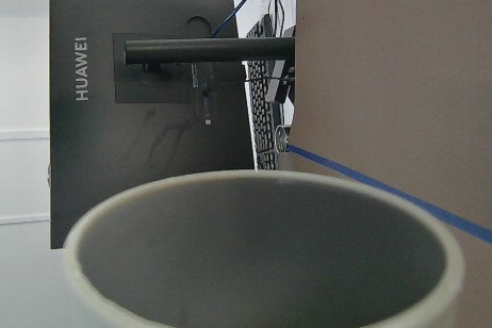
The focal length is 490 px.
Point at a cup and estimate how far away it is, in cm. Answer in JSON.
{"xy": [238, 272], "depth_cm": 14.2}
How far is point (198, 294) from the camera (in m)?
0.139
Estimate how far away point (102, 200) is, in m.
0.721
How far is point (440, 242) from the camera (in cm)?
12.2
